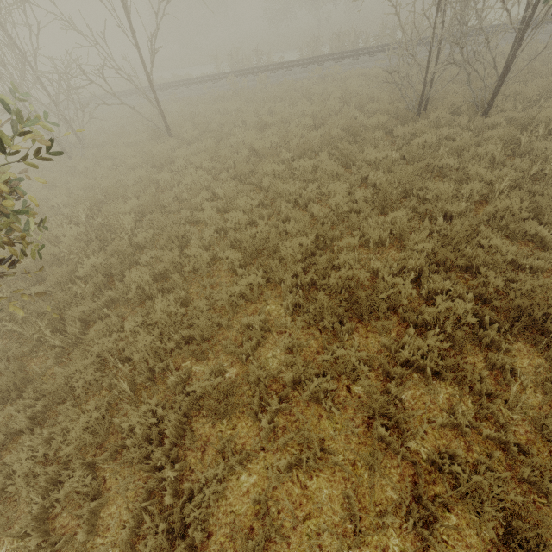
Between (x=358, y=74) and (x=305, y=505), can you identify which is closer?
(x=305, y=505)

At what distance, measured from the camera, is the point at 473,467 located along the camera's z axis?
3.04 meters

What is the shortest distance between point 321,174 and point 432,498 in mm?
7060

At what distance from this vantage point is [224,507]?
10.3ft

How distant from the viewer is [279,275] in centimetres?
520

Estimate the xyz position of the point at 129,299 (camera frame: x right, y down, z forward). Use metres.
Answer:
(-2.98, 0.48, 5.63)

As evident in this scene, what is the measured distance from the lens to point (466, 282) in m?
4.76

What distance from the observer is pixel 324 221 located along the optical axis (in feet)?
20.9

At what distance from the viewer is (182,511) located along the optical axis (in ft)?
9.50

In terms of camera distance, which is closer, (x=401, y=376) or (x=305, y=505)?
(x=305, y=505)

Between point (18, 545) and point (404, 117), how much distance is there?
12.9 meters

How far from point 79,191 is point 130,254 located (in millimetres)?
5054

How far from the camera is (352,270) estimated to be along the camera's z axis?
4.96 metres

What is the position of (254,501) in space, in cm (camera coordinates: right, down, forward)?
(-23, 248, 304)

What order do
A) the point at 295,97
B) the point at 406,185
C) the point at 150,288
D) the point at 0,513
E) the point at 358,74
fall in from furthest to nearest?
the point at 358,74 → the point at 295,97 → the point at 406,185 → the point at 150,288 → the point at 0,513

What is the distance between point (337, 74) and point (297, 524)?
18.2 meters

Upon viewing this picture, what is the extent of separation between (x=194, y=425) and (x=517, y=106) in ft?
41.6

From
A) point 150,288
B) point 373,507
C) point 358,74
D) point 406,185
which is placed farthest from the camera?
point 358,74

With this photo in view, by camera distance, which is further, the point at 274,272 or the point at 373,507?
the point at 274,272

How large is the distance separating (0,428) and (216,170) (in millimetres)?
8076

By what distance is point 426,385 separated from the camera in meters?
3.71

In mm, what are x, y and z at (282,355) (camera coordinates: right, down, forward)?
(102, 1259, 4355)

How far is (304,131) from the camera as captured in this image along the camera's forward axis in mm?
9859
